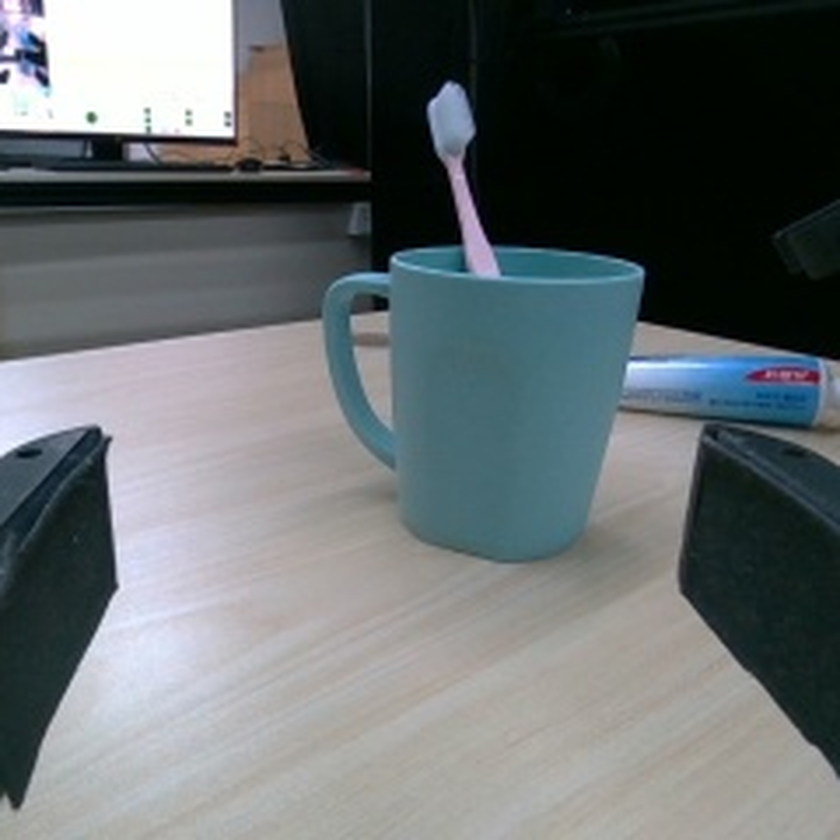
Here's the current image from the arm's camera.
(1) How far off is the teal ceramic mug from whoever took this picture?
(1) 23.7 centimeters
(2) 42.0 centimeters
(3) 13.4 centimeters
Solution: 1
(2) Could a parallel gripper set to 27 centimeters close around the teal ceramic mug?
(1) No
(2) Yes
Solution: 2
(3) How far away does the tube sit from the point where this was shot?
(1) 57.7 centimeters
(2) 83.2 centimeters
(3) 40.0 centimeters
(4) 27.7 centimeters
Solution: 3
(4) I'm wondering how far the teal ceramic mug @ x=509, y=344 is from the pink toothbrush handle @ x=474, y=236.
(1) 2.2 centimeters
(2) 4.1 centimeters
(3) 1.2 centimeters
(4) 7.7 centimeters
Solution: 4
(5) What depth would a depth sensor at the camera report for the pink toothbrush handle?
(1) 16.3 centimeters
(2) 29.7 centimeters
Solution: 2
